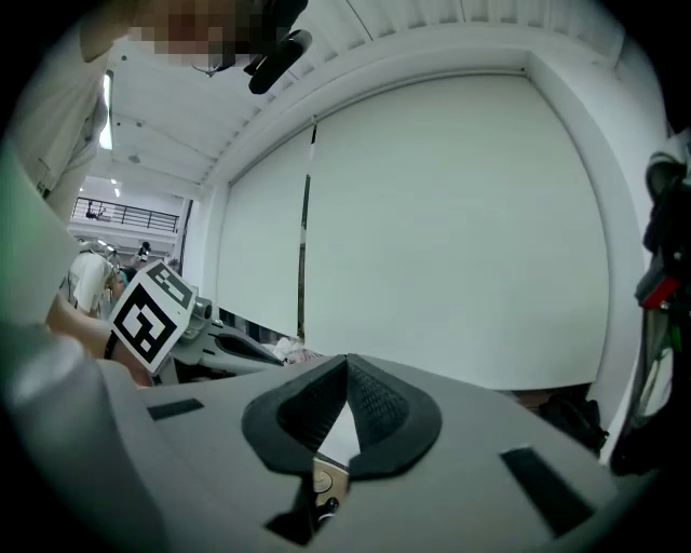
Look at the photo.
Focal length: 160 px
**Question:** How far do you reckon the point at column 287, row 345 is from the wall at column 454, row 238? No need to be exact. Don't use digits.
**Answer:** Forty-seven inches

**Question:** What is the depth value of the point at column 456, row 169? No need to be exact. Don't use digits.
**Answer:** Twenty-six inches

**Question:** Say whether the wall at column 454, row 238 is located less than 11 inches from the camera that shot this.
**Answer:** No

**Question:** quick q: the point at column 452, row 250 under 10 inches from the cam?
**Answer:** No

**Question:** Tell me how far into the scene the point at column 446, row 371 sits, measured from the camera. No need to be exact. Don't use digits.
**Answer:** Twenty-four inches

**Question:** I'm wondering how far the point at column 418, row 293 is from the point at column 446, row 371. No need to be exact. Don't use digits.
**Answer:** Fifteen inches

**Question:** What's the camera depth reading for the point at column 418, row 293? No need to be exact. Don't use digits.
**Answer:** Twenty-nine inches

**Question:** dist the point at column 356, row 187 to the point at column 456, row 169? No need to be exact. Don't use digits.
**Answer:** Twenty-three inches

